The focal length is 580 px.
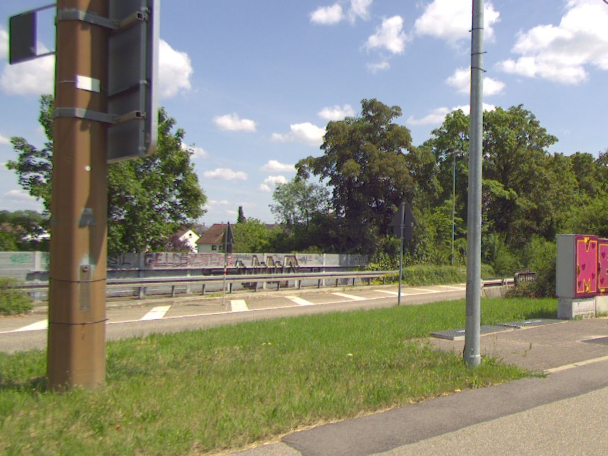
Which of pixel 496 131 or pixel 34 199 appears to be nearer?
pixel 34 199

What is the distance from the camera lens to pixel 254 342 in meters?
8.52

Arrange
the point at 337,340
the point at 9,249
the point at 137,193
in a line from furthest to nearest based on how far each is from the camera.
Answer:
the point at 137,193, the point at 9,249, the point at 337,340

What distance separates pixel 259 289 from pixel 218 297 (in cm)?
344

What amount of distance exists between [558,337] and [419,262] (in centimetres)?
2832

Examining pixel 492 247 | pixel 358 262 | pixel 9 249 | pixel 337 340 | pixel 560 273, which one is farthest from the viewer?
pixel 492 247

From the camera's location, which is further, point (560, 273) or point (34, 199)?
point (34, 199)

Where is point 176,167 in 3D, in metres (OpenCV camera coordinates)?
(-4.75, -2.20, 23.12)

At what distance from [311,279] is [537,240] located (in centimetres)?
3041

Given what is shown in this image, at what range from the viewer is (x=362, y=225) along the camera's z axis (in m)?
32.5

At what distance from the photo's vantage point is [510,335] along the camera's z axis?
800 cm

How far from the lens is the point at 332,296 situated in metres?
24.2

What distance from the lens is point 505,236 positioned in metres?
46.5

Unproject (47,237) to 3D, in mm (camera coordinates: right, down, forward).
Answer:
(-9735, 393, 24028)

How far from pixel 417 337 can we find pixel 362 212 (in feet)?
79.7

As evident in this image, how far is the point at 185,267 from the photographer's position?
2394 cm

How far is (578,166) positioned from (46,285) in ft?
203

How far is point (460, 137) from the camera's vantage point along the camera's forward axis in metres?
43.4

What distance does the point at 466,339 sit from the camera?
7.79m

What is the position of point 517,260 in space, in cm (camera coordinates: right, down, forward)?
(1623, 238, 4261)

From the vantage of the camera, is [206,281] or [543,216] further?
[543,216]

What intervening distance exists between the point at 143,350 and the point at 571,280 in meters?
7.09

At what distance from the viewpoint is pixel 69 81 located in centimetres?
594
